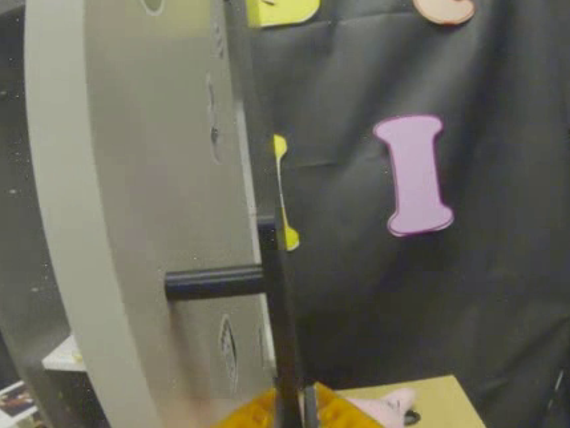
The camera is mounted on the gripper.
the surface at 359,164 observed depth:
95.6 cm
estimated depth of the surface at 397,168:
94.3 cm
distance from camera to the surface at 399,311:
101.0 cm
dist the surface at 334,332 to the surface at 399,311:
17.3 cm
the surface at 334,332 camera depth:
102.8 cm
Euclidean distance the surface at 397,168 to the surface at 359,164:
8.9 cm
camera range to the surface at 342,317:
101.9 cm
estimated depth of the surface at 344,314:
101.8 cm
